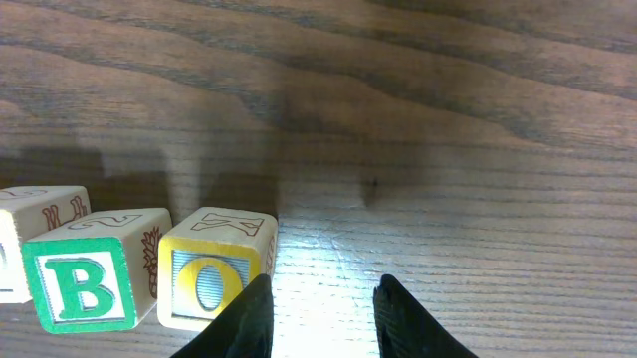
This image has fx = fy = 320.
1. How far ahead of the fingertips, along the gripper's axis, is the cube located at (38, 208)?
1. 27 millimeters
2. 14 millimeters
2.
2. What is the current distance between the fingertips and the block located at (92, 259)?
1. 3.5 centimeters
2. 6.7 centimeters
2.
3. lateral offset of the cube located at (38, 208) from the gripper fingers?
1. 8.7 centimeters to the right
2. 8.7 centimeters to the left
2.
